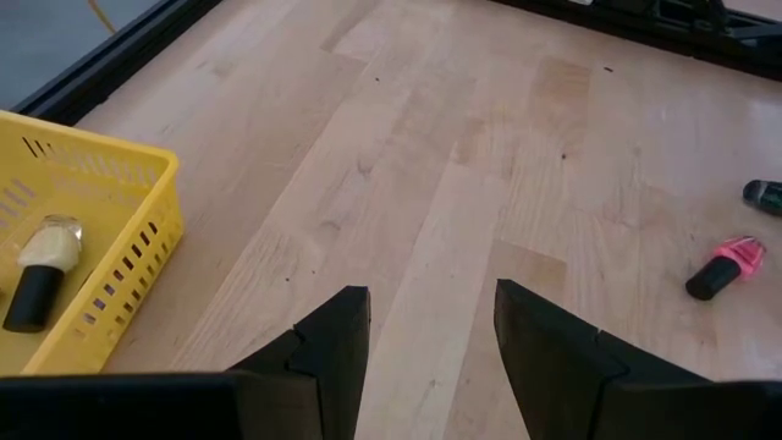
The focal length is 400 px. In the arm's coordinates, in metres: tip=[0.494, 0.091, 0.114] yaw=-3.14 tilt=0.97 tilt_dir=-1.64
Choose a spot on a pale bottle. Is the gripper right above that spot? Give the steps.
Pale bottle: pixel (44, 264)
Going straight down, the gripper lands at: (392, 390)
Gap right in the image ~ -0.182 m
Gap up in the image ~ 0.051 m
Image right, in the arm's axes = (cos(yaw), sin(yaw)) = (cos(-3.14), sin(-3.14)) = (-1.000, -0.002)
Image up, in the arm's axes = (-sin(yaw), cos(yaw)) = (0.002, -1.000)
Move = gap right * image right + gap up * image up = -0.182 * (-1.000, -0.002) + 0.051 * (0.002, -1.000) = (0.182, -0.051) m
New position = tip + move = (0.494, 0.091) + (0.182, -0.051) = (0.676, 0.040) m
Length of the move = sqrt(0.182**2 + (-0.051)**2) = 0.189 m
Lined up (within 0.02 m)? 0.189 >= 0.02, so no
